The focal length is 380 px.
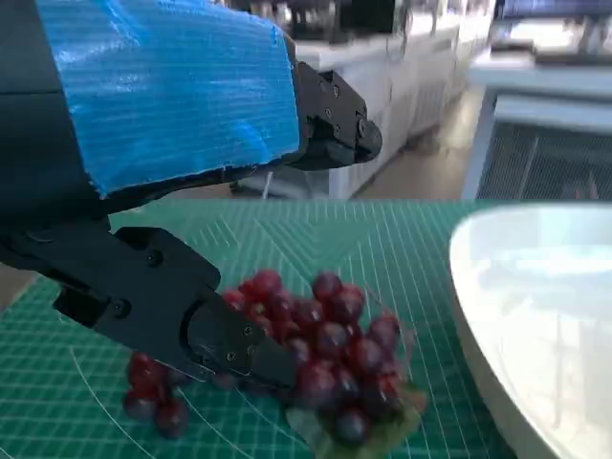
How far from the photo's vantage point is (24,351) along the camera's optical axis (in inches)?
9.00

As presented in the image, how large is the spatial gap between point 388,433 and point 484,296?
0.136m

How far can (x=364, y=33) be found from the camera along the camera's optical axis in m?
1.719

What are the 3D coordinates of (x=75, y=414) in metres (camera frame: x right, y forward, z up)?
(-0.120, 0.194, -0.095)

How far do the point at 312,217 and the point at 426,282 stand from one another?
13.8 cm

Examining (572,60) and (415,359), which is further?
(572,60)

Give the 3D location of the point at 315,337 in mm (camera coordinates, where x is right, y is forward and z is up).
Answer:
(5, 185, -52)

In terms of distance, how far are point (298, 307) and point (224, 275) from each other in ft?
0.397

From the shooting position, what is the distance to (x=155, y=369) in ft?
0.591

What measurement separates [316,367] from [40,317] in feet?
0.668

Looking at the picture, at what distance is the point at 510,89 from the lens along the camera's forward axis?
105.9 centimetres

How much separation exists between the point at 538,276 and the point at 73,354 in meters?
0.328

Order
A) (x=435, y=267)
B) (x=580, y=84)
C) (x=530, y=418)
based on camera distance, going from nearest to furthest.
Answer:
(x=530, y=418), (x=435, y=267), (x=580, y=84)

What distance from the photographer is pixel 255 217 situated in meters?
0.386

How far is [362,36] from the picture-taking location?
1672 millimetres

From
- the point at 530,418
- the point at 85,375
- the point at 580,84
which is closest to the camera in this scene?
the point at 530,418

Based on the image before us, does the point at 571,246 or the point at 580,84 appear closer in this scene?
the point at 571,246

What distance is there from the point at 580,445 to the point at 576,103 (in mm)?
1062

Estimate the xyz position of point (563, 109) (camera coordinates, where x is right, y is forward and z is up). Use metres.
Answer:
(0.681, 0.976, 0.322)

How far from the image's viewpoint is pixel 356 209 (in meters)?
0.403

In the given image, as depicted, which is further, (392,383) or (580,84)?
(580,84)

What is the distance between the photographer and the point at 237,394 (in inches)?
8.09

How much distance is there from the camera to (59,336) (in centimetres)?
24.0
